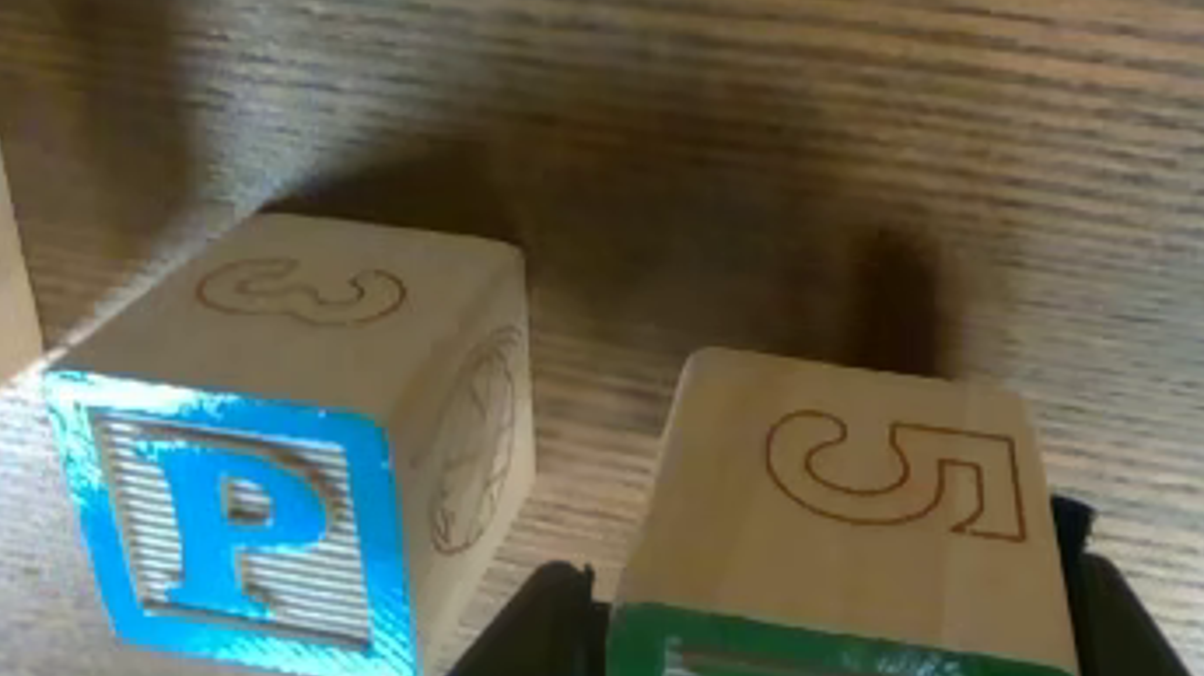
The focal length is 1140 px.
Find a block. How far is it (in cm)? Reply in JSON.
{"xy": [295, 397], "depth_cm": 8.9}
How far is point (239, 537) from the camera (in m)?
0.094
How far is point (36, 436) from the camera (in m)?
0.138
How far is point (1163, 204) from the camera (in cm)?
10.1
